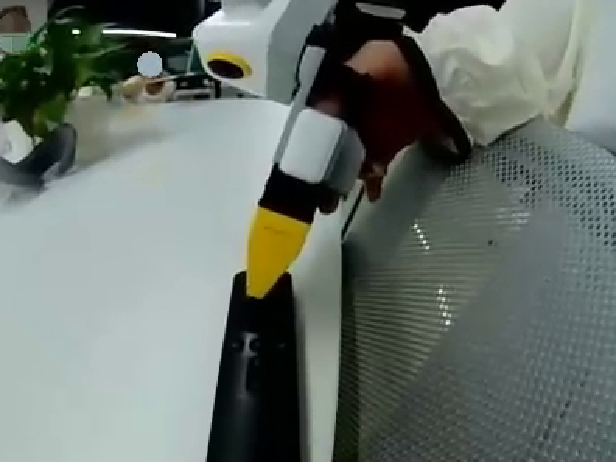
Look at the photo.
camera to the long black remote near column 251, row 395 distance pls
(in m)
0.121 metres.
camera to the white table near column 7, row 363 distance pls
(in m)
0.125 metres.
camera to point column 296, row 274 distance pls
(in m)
0.229 metres.
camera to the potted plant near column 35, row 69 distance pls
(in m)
0.359 metres.
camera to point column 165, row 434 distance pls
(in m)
0.113 metres.
